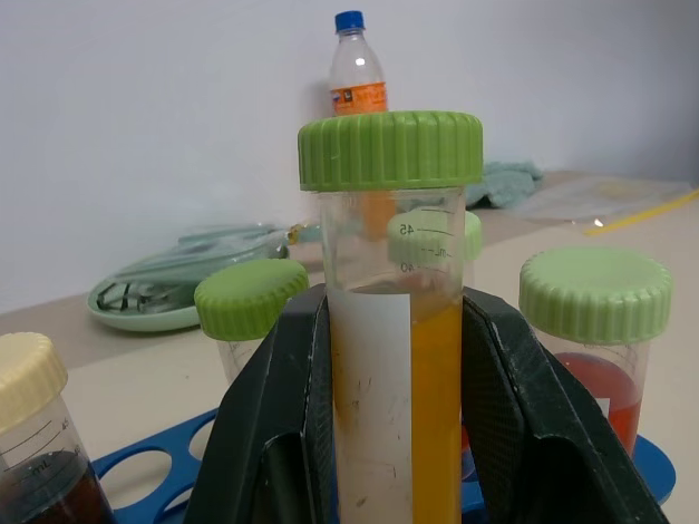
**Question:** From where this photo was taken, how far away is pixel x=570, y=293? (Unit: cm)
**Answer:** 10.1cm.

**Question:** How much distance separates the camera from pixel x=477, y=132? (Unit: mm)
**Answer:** 78mm.

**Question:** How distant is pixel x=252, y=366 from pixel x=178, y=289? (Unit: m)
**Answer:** 0.352m.

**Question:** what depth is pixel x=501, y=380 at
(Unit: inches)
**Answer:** 2.7in.

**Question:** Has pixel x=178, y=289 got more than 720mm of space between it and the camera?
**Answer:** No.

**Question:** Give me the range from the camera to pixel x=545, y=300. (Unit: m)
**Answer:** 0.103m.

